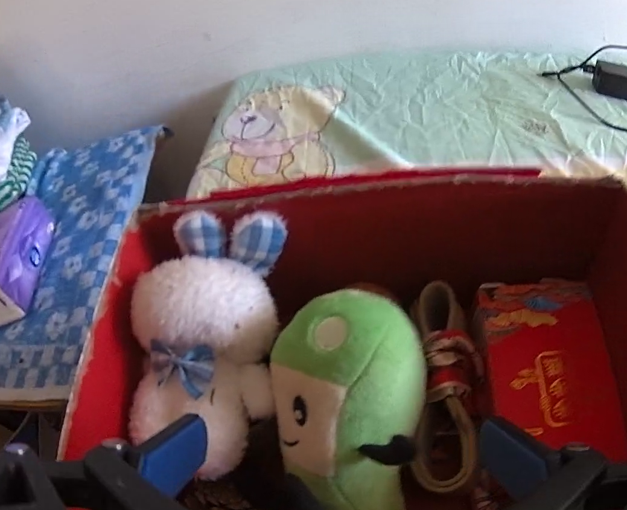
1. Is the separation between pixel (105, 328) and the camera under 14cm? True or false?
false
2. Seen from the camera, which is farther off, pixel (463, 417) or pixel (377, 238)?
pixel (377, 238)
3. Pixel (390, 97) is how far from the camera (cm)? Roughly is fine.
53cm
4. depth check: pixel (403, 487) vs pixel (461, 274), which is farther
pixel (461, 274)
